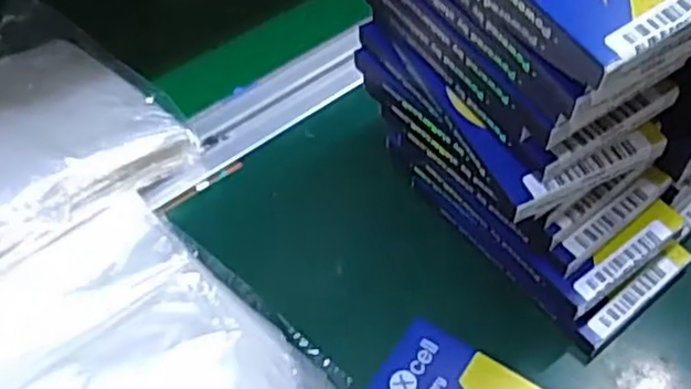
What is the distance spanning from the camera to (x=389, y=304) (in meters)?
0.41

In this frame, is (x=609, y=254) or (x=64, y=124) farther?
(x=64, y=124)

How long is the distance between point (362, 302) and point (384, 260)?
2.5 centimetres

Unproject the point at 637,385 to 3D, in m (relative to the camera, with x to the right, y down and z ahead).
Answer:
(0.252, 0.164, 0.618)

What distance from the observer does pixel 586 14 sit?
23.0cm

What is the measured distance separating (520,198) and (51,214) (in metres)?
0.22

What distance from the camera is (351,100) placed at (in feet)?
1.49

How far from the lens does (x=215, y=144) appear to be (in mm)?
451

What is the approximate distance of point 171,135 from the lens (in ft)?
1.35

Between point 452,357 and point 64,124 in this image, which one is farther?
point 64,124

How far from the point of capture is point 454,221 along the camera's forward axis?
39.4cm

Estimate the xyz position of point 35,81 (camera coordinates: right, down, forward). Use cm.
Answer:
(-15.9, -6.1, 43.5)

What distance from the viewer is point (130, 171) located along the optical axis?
1.327 feet

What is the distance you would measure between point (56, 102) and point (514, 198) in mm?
253

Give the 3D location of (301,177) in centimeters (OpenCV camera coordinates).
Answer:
(-2.1, -1.0, 42.9)

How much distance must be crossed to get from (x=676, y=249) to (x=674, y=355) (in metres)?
0.27

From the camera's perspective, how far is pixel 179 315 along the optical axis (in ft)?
1.18

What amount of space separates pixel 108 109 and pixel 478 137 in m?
0.21

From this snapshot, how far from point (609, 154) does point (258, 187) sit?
0.20 metres

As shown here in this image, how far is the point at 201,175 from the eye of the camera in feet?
1.42
